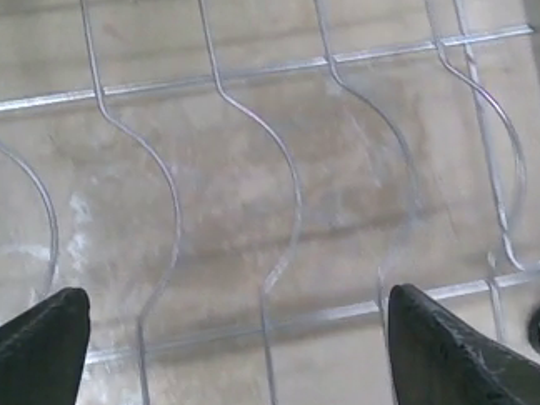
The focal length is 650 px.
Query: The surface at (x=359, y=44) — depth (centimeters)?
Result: approx. 26.4 centimeters
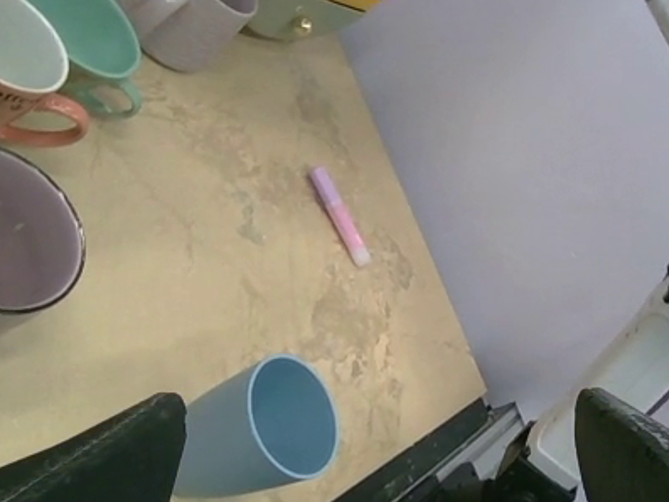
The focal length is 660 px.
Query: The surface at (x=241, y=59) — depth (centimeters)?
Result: approx. 73.4 centimeters
